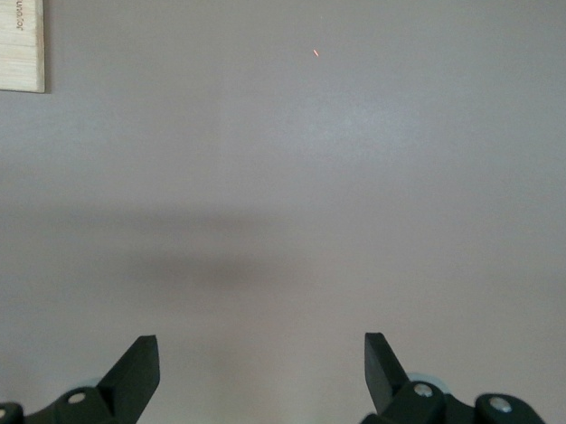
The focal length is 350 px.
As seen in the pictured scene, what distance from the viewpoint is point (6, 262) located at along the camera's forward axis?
582 mm

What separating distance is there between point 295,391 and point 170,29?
24.76 inches

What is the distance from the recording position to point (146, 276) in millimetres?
585

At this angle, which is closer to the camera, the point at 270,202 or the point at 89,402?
the point at 89,402

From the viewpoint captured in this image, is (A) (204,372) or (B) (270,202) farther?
(A) (204,372)

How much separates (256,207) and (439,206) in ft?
0.975

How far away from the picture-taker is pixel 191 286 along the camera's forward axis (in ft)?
1.924

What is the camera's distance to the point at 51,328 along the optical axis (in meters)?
0.599

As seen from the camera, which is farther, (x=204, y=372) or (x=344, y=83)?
(x=204, y=372)

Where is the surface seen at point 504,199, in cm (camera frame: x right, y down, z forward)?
(35.8, -2.1, 56.0)

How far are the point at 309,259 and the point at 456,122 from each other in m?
0.319

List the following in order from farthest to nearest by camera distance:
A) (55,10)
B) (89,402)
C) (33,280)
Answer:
(33,280)
(55,10)
(89,402)

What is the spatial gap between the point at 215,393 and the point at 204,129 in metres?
0.454

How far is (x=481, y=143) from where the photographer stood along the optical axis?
1.799 ft

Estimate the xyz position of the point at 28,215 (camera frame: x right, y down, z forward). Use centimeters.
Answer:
(-41.7, 0.6, 57.0)

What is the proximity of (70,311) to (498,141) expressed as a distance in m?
0.759

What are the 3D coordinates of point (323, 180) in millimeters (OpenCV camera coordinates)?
(64, -51, 560)

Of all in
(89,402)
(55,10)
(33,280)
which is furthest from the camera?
(33,280)

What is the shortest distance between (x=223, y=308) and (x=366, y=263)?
0.251m

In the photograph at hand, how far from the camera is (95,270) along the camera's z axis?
584mm

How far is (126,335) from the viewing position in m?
0.600

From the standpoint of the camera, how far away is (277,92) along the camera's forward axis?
0.542 meters

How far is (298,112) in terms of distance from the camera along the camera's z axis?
54.6cm
